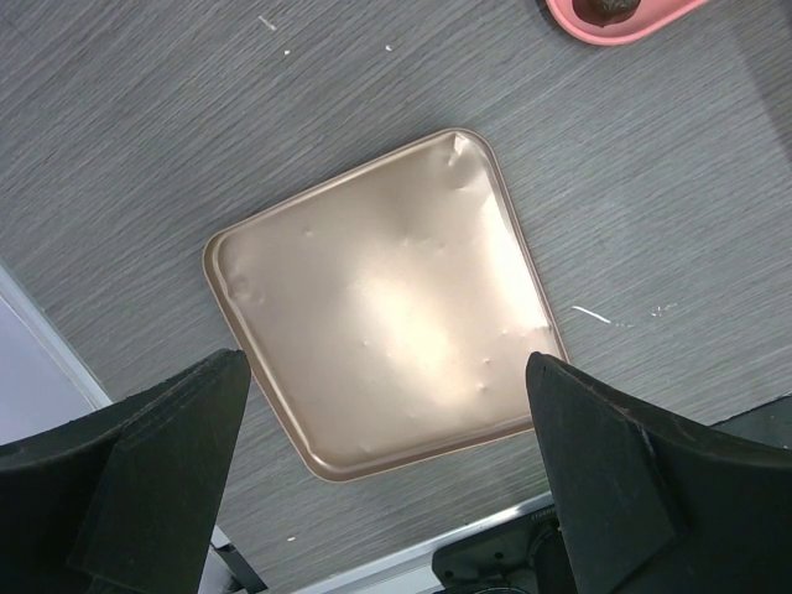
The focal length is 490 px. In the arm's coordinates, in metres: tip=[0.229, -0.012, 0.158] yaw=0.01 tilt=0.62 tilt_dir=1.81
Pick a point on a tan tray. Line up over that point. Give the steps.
Tan tray: at (380, 297)
Going straight down, the gripper lands at: (426, 264)
Offset right in the image ≈ -0.028 m
Offset up in the image ≈ -0.022 m
Image right, in the arm's axes = (cos(yaw), sin(yaw)) = (cos(0.01), sin(0.01)) = (1.000, 0.010)
Image up, in the arm's axes = (-sin(yaw), cos(yaw)) = (-0.010, 1.000)
Move = offset right * image right + offset up * image up = -0.028 * (1.000, 0.010) + (-0.022) * (-0.010, 1.000) = (-0.028, -0.022) m
Goal = tip + move = (0.229, -0.012) + (-0.028, -0.022) = (0.201, -0.034) m
Distance to move = sqrt((-0.028)^2 + (-0.022)^2) = 0.036 m
Already lined up (within 0.02 m)? 0.036 >= 0.02, so no
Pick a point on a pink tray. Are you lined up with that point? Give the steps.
Pink tray: at (628, 31)
Going straight down, the gripper lands at: (426, 264)
Offset right in the image ≈ 0.095 m
Offset up in the image ≈ 0.120 m
Image right, in the arm's axes = (cos(yaw), sin(yaw)) = (cos(0.01), sin(0.01)) = (1.000, 0.010)
Image up, in the arm's axes = (-sin(yaw), cos(yaw)) = (-0.010, 1.000)
Move = offset right * image right + offset up * image up = 0.095 * (1.000, 0.010) + 0.120 * (-0.010, 1.000) = (0.094, 0.121) m
Goal = tip + move = (0.229, -0.012) + (0.094, 0.121) = (0.323, 0.109) m
Distance to move = sqrt(0.094^2 + 0.121^2) = 0.153 m
Lined up (within 0.02 m)? 0.153 >= 0.02, so no
